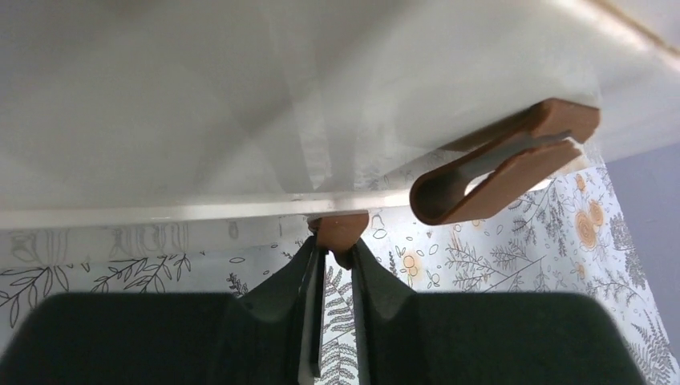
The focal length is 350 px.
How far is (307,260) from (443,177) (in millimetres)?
49

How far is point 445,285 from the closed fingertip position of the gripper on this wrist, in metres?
0.112

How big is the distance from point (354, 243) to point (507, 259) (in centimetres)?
19.1

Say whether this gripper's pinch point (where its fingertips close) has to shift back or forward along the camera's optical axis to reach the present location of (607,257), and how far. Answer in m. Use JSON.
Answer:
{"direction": "forward", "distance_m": 0.216}

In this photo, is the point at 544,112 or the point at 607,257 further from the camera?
the point at 607,257

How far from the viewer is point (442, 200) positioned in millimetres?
102

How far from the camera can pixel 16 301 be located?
0.370 feet

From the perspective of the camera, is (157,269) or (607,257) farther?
(607,257)

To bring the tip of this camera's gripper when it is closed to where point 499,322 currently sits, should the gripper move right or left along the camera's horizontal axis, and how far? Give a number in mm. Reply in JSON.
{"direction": "right", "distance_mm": 17}

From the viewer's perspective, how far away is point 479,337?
0.103 feet

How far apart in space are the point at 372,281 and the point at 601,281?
36.2 centimetres

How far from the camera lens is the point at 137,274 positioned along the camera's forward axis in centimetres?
13.5

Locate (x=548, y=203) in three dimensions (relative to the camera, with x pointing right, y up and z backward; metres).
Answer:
(0.197, -0.007, -0.327)

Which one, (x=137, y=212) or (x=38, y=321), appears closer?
(x=38, y=321)

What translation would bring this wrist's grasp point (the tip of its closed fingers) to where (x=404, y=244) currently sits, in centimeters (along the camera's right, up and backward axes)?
(4.2, -1.1, -6.7)

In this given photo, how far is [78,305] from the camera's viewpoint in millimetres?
34

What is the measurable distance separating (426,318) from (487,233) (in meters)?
0.249

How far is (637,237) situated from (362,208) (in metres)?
0.465

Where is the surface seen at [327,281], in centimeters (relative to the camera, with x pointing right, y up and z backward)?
(-0.7, -4.5, -18.1)

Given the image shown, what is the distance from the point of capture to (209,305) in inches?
1.47

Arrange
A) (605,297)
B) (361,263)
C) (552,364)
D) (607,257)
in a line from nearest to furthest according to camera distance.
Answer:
(552,364)
(361,263)
(605,297)
(607,257)

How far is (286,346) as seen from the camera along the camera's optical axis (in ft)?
0.214

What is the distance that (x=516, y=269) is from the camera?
272 mm

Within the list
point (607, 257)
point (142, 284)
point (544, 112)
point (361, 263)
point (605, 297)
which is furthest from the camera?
point (607, 257)

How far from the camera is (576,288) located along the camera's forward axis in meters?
0.315

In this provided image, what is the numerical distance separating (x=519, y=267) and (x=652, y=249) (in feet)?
0.909

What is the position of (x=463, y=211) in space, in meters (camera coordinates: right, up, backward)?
(0.034, -0.004, -0.096)
